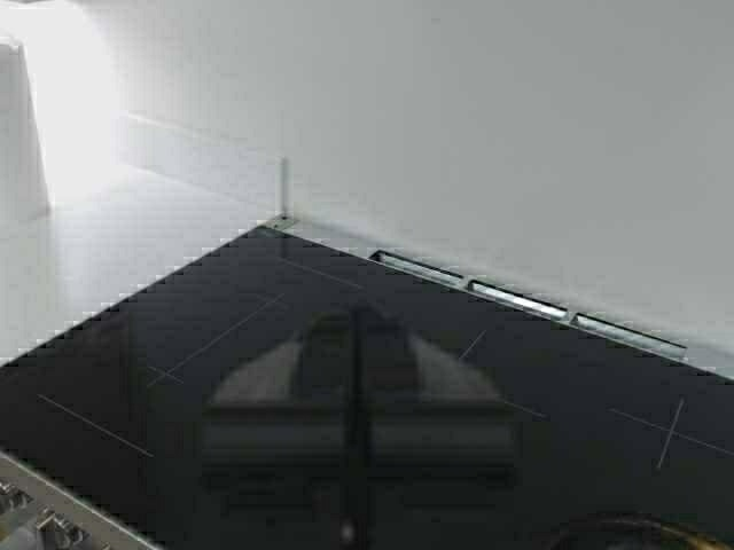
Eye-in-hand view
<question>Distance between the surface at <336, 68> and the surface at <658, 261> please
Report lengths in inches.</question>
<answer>About 18.7 inches.</answer>
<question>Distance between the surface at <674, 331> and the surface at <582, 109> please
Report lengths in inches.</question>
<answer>About 11.2 inches.</answer>
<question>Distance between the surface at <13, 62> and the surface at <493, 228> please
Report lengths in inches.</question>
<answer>About 26.9 inches.</answer>
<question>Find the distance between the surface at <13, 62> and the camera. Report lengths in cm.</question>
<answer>About 103.2 centimetres.</answer>
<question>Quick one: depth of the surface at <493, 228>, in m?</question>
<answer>About 0.981 metres.</answer>
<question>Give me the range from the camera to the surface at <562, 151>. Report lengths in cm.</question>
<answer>About 88.7 centimetres.</answer>
